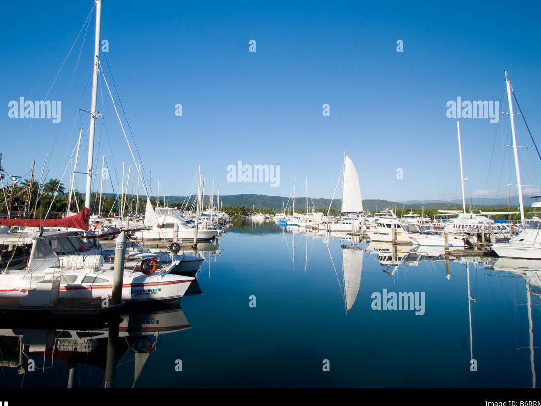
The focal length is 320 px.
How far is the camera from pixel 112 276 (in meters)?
14.3

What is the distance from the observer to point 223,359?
10.5 m

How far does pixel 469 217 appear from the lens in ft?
162

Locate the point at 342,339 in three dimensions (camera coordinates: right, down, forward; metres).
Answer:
(2.70, 5.16, 12.53)

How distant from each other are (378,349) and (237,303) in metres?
7.77

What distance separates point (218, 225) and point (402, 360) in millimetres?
65333

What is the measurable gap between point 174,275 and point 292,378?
8.48 metres

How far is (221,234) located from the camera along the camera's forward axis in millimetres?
61498

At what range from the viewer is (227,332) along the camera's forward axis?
42.6 feet

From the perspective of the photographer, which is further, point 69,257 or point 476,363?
point 69,257

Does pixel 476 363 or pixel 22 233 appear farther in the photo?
pixel 22 233

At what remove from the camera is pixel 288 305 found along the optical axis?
17.0 meters

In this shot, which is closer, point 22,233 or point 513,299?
point 22,233

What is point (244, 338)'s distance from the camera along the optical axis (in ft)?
40.5

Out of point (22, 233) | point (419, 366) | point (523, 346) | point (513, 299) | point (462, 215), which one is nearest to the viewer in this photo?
point (419, 366)

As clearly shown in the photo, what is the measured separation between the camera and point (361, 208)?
64.4 meters

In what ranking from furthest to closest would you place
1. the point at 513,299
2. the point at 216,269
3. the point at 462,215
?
the point at 462,215 → the point at 216,269 → the point at 513,299

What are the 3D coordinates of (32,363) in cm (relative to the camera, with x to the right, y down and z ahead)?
(-741, 500, 976)

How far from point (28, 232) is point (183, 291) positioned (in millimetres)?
7965

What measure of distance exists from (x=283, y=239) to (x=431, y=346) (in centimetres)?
4310

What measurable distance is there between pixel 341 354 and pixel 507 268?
2442 cm

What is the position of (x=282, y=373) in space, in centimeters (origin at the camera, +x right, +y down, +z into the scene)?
(32, 500, 963)

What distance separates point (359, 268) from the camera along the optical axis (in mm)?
28364
